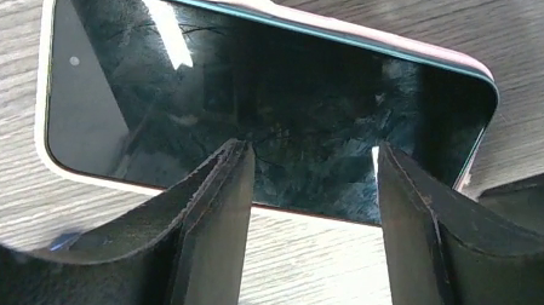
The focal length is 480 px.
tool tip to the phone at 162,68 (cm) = 5.5
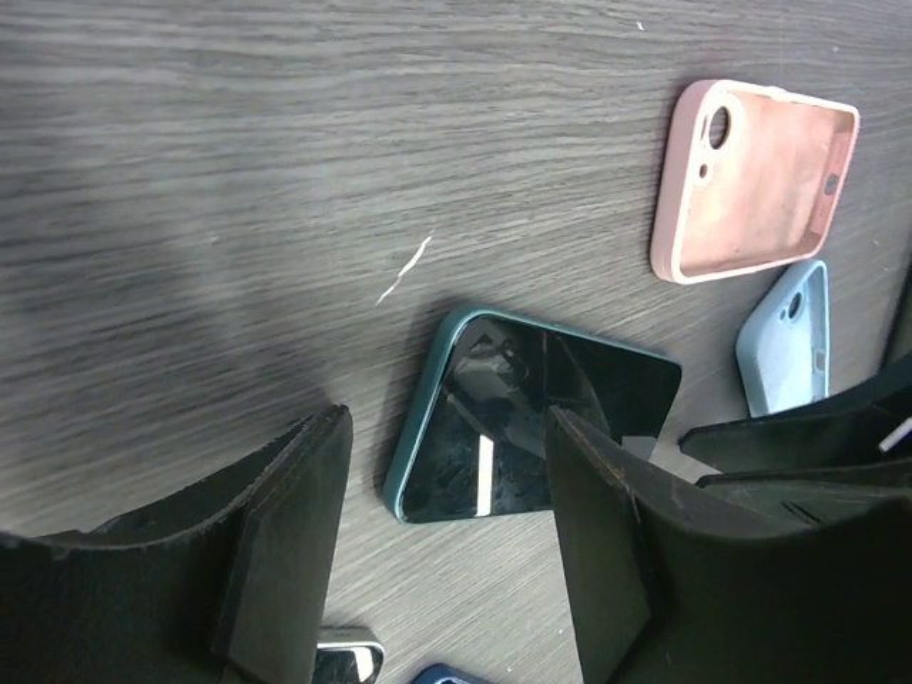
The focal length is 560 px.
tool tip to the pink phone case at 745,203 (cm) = 19.0
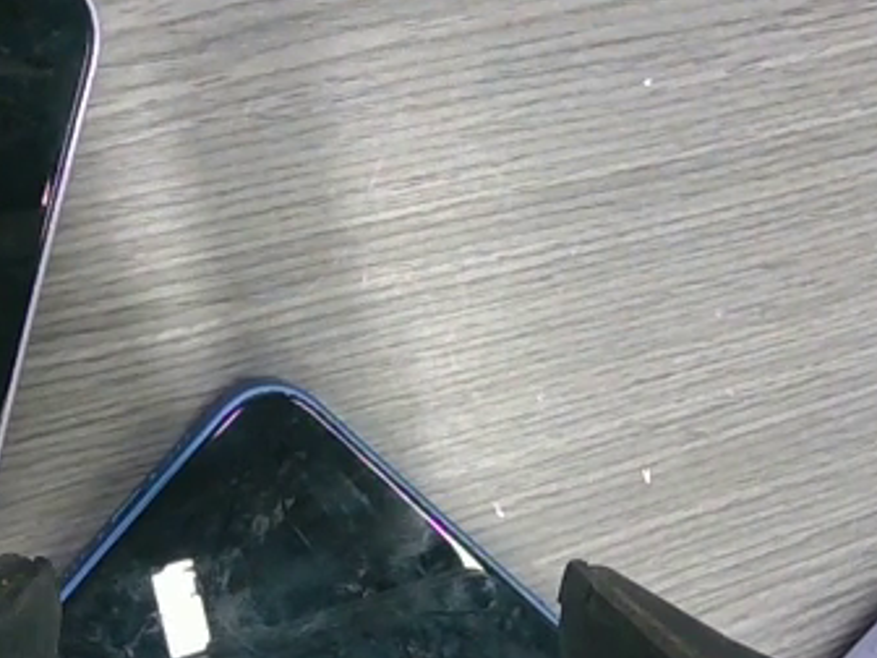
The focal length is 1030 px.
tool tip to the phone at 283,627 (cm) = 4.3
